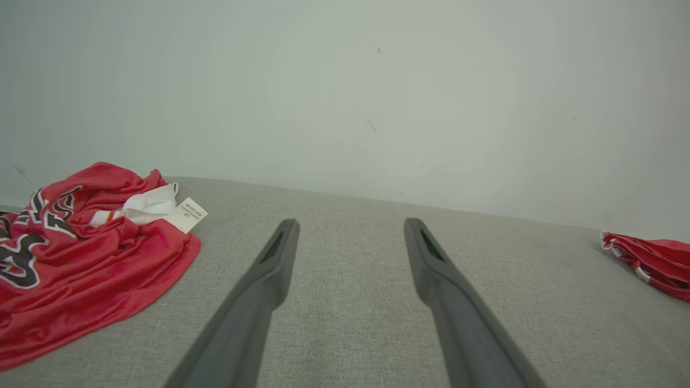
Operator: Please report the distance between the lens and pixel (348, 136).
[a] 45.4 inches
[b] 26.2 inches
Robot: b
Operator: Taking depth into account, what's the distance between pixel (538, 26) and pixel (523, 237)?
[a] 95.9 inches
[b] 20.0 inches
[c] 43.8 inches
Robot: b
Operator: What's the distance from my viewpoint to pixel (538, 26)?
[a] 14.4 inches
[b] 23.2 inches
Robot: b
